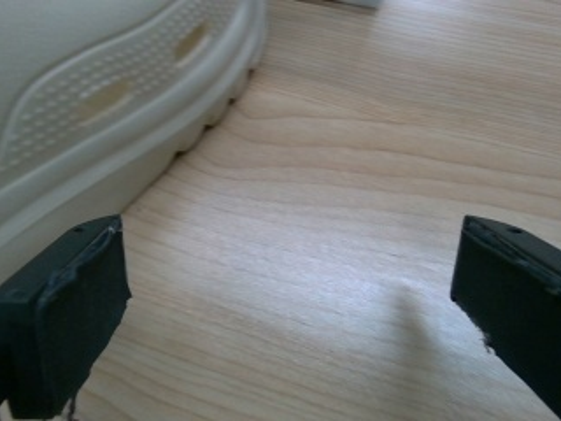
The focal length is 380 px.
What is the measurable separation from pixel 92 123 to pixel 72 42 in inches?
0.84

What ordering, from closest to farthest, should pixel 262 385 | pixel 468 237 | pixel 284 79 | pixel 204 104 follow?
pixel 468 237
pixel 262 385
pixel 204 104
pixel 284 79

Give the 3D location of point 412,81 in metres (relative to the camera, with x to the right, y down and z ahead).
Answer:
(0.052, -0.051, 0.155)

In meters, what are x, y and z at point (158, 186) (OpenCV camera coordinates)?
(-0.044, -0.009, 0.136)

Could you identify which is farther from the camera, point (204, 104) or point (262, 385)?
point (204, 104)

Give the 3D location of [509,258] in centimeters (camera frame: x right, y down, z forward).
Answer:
(4.4, 0.9, 7.6)

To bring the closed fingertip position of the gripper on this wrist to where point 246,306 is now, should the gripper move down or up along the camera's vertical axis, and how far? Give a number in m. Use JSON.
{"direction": "down", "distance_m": 0.021}

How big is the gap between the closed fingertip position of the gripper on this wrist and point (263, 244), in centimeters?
1.5

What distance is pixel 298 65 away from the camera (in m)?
0.160

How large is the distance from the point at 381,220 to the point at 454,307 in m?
0.034

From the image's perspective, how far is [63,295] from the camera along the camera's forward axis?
0.061m

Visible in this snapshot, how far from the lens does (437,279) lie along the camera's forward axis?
0.392ft

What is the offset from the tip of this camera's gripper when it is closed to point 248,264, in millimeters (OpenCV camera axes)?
(-12, 9, 10)

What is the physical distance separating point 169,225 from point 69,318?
0.068m

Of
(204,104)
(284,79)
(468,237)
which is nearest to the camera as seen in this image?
(468,237)

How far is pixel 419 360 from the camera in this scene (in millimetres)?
109

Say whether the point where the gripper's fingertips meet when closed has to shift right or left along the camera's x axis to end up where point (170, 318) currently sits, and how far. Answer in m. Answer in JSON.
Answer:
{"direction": "left", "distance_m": 0.035}

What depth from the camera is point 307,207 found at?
0.131m

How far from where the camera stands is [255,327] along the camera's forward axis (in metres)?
0.114

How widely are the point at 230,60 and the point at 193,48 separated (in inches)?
0.68

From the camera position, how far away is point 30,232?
0.331 ft

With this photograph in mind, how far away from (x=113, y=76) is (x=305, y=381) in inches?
3.97

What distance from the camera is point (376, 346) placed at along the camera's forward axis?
111 millimetres

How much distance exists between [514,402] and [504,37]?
14.0 cm

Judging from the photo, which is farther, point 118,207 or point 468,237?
point 118,207

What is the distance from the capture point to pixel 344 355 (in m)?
0.110

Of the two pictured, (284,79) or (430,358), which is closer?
(430,358)
